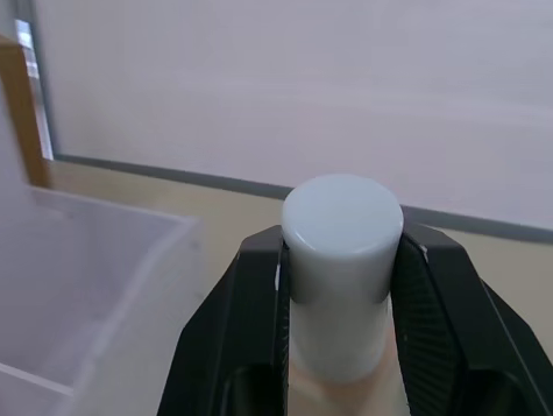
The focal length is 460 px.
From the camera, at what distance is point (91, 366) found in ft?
0.84

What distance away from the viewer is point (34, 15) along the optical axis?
82.9 cm

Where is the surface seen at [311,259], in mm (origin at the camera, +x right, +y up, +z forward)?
(6, -9, 83)

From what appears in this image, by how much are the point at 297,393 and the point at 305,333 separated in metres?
0.02

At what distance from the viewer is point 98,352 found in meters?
0.26

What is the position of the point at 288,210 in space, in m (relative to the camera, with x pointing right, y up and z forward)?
(0.002, 0.000, 0.089)

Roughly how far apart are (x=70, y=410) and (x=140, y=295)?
73mm

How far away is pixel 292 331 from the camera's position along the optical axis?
101mm

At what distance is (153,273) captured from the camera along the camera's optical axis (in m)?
0.30

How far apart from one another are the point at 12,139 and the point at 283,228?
30.4 centimetres

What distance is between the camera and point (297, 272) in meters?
0.09

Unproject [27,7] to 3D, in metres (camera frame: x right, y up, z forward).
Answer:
(-0.448, 0.361, 0.827)

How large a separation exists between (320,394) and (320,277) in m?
0.04

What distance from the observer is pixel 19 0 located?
2.712ft

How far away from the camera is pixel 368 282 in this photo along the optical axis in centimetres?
8.6

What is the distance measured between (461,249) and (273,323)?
0.114ft

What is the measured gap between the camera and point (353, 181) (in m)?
0.09

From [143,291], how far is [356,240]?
0.24 meters
